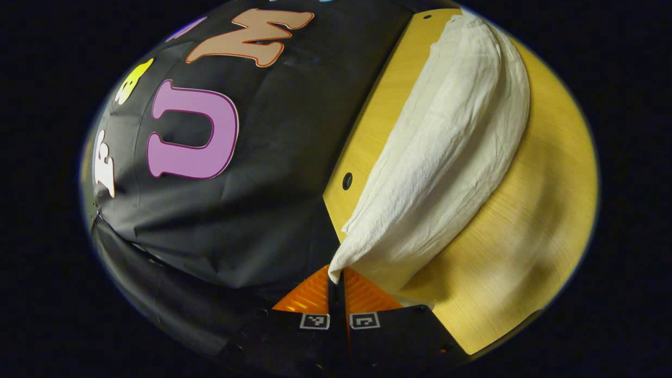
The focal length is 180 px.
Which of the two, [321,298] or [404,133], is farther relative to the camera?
[404,133]

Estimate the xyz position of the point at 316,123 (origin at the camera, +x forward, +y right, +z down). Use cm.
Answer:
(46.2, -5.5, -21.4)

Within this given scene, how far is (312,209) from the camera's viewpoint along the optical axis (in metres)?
0.606

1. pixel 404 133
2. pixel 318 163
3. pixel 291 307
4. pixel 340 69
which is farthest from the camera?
pixel 318 163

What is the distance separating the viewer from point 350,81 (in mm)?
421

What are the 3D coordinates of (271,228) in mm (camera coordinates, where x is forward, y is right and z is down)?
(544, -218, 152)

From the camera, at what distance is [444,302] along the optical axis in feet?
0.491

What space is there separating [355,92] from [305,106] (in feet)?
0.542

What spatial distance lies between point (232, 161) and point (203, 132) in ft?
0.415

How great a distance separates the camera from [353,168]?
500 mm

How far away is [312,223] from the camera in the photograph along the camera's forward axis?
2.006 ft

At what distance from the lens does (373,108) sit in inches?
18.32

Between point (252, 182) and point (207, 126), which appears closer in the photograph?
point (207, 126)

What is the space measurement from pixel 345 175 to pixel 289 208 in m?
0.222

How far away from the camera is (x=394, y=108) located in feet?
1.225

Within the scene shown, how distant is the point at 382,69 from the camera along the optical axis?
42.9 cm

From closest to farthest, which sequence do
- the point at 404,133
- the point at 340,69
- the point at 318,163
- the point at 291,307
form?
the point at 291,307, the point at 404,133, the point at 340,69, the point at 318,163

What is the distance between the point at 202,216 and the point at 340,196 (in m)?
0.451

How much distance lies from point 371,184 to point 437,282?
269 mm

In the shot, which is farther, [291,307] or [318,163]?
[318,163]

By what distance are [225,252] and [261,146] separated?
42.4 centimetres

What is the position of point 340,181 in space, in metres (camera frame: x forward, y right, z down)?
(0.552, 0.016, -0.027)

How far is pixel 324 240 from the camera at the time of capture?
24.57 inches
